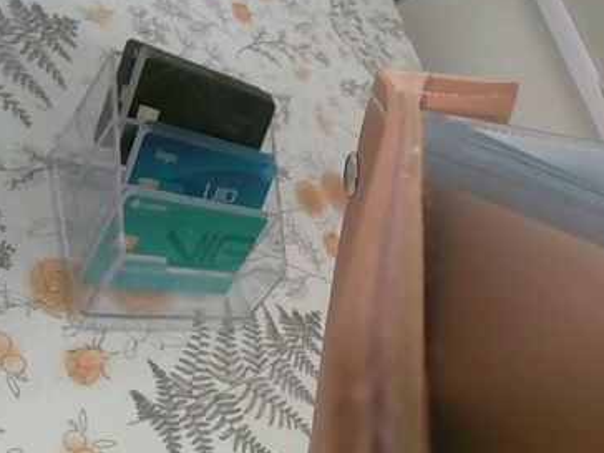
Is the camera more than 0.2 metres away from the point at [194, 414]? (Y/N)
Y

Work out which of the point at [513, 236] and the point at [165, 37] is closer to the camera.
the point at [513, 236]

I'd like to know the distance between the point at [297, 304] and the point at [194, 414].
about 0.116 metres

nearer the camera? the point at [90, 337] or the point at [297, 304]
the point at [90, 337]

Which is further off, the point at [603, 350] or the point at [145, 130]?
the point at [145, 130]

